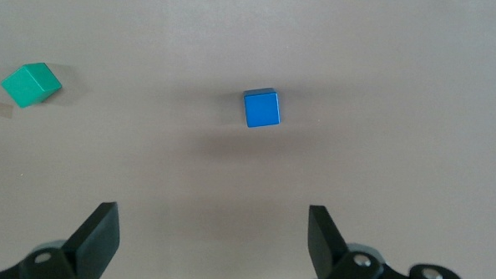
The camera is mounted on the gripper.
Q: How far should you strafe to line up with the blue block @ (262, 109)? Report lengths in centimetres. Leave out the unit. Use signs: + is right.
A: 5.1
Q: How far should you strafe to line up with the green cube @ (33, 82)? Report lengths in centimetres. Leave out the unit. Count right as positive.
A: -29.0
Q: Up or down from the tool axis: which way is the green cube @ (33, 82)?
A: up
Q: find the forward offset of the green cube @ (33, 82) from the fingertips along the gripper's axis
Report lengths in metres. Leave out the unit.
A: 0.323
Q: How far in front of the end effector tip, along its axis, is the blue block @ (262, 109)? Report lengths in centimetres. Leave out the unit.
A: 32.2
